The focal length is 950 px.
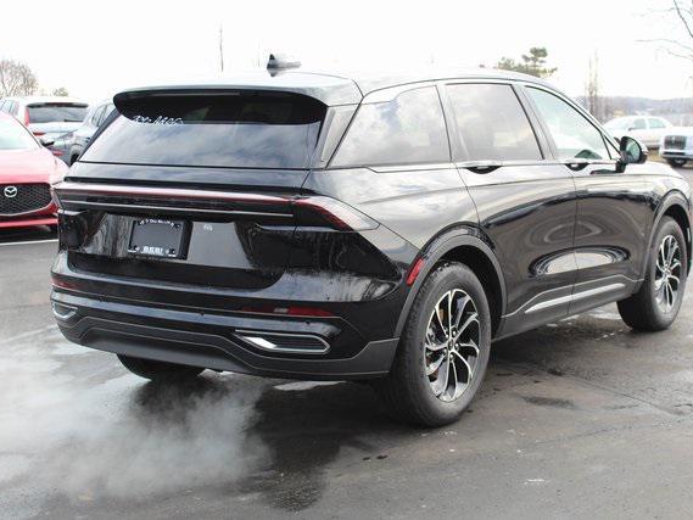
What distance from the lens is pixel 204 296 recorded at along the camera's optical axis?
397cm

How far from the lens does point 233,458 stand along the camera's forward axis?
4.09m

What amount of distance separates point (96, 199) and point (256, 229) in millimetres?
852

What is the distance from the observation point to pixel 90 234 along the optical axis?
4.37 meters

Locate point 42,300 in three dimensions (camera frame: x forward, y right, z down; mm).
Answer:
(7705, -2451, 324)

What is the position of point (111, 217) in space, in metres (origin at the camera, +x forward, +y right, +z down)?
(4.27, -1.05, -0.19)

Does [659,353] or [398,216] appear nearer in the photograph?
[398,216]

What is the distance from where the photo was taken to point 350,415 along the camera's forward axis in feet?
15.4

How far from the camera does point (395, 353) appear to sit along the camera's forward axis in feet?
13.6

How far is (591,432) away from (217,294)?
1859 mm

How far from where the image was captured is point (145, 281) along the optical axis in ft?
13.6

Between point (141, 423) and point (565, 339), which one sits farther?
point (565, 339)

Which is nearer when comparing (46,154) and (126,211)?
(126,211)

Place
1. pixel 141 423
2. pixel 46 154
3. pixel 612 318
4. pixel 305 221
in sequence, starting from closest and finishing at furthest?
pixel 305 221
pixel 141 423
pixel 612 318
pixel 46 154

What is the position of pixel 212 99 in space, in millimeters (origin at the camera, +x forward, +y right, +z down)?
(4267, -599, -719)

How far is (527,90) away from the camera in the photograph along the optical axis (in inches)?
213

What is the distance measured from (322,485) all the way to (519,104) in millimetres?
2551

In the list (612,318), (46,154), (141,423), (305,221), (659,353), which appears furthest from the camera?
(46,154)

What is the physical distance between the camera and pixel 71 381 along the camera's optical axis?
210 inches

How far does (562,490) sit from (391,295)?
1.04 meters

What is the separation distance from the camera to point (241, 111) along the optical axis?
4.21 metres

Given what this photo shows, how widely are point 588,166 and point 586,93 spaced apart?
205 ft

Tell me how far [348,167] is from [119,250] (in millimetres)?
1090
